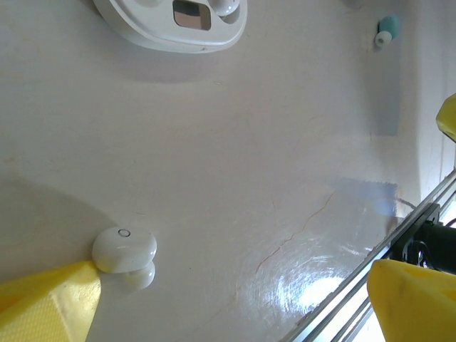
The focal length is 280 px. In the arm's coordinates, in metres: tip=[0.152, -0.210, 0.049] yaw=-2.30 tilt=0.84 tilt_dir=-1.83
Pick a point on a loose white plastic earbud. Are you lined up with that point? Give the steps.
Loose white plastic earbud: at (125, 248)
Going straight down, the gripper lands at: (172, 247)
Error right in the picture ≈ -0.024 m
Error up in the picture ≈ 0.008 m
Picture right, in the arm's axes = (cos(yaw), sin(yaw)) = (cos(-2.30), sin(-2.30)) = (-0.666, -0.746)
Picture up, in the arm's axes = (-sin(yaw), cos(yaw)) = (0.746, -0.666)
Move = error right × picture right + error up × picture up = -0.024 × (-0.666, -0.746) + 0.008 × (0.746, -0.666) = (0.022, 0.013) m
Target = tip + move = (0.152, -0.210) + (0.022, 0.013) = (0.174, -0.197) m
Length of the move = √(0.022² + 0.013²) = 0.026 m
Lined up (within 0.02 m)? 0.026 ≥ 0.02, so no
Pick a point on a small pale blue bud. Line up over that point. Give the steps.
Small pale blue bud: at (385, 32)
Going straight down, the gripper lands at: (172, 247)
Error right in the picture ≈ 0.205 m
Error up in the picture ≈ 0.136 m
Picture right, in the arm's axes = (cos(yaw), sin(yaw)) = (cos(-2.30), sin(-2.30)) = (-0.666, -0.746)
Picture up, in the arm's axes = (-sin(yaw), cos(yaw)) = (0.746, -0.666)
Move = error right × picture right + error up × picture up = 0.205 × (-0.666, -0.746) + 0.136 × (0.746, -0.666) = (-0.035, -0.244) m
Target = tip + move = (0.152, -0.210) + (-0.035, -0.244) = (0.117, -0.454) m
Length of the move = √((-0.035)² + (-0.244)²) = 0.246 m
Lined up already (within 0.02 m)? 0.246 ≥ 0.02, so no
